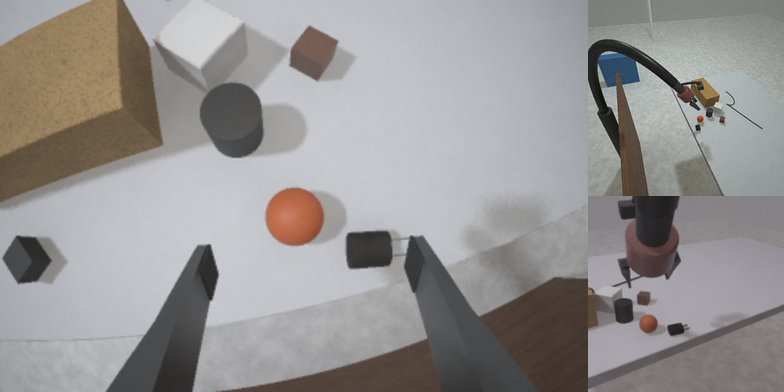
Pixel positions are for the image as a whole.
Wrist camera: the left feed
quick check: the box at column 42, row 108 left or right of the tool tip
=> left
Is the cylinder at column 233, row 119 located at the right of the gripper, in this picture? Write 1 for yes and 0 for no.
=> 0
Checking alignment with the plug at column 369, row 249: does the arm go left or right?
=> right
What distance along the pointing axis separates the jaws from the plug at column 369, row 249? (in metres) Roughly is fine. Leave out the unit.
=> 0.09
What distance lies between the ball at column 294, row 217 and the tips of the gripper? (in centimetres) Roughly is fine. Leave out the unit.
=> 10
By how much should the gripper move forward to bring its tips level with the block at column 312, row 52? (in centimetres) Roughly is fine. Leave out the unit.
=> 18
